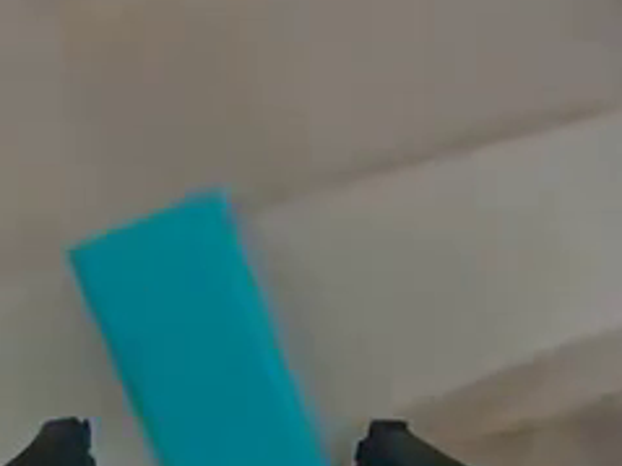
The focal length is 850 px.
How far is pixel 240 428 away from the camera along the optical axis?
0.13m

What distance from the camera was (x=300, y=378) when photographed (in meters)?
0.14

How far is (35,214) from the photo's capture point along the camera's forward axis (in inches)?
5.20

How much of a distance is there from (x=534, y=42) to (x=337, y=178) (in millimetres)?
36

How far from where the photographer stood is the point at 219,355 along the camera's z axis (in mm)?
125

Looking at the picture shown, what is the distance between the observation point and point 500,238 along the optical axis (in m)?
0.14

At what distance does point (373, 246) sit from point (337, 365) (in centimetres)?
2.0

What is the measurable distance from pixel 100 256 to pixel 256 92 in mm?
36

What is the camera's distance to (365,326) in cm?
14.1

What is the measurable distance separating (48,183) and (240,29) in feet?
0.13

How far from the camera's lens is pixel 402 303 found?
14.2 centimetres

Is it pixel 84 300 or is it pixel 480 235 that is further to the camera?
pixel 480 235

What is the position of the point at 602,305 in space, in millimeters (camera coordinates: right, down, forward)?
(46, 12, 147)

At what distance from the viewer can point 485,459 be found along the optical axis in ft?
0.48

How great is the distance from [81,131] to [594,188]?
82 mm

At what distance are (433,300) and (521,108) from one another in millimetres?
33

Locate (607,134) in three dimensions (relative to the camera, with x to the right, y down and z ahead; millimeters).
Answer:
(45, -15, 145)

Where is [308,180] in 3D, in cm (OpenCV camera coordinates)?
(-0.1, -0.8, 13.8)

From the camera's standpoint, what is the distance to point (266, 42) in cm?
13.6
